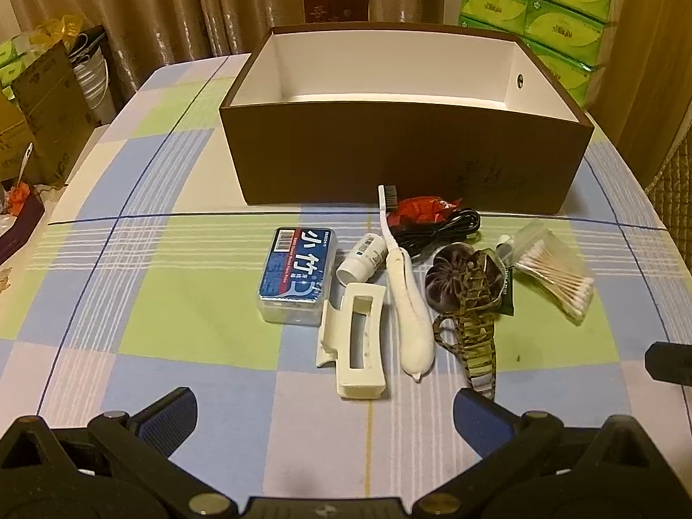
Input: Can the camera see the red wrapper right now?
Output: Yes
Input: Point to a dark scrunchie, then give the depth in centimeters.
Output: [454, 277], 29.0 cm
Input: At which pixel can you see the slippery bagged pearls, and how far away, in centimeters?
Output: Can't see any slippery bagged pearls
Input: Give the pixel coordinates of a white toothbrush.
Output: [407, 303]
